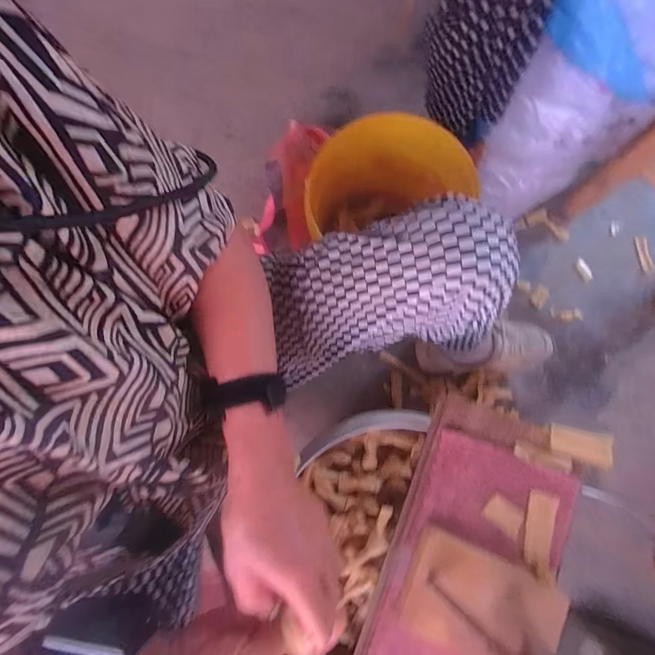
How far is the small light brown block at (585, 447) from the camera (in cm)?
36.1
